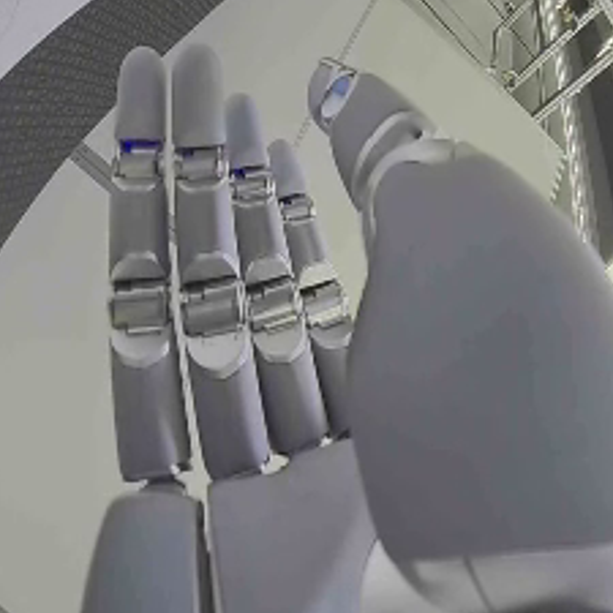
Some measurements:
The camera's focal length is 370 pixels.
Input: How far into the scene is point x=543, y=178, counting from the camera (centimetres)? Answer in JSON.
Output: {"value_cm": 111.8}
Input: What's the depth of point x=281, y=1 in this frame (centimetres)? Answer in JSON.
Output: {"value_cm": 116.5}
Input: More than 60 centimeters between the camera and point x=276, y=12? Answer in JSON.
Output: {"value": true}
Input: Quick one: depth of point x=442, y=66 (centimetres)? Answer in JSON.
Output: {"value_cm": 112.6}
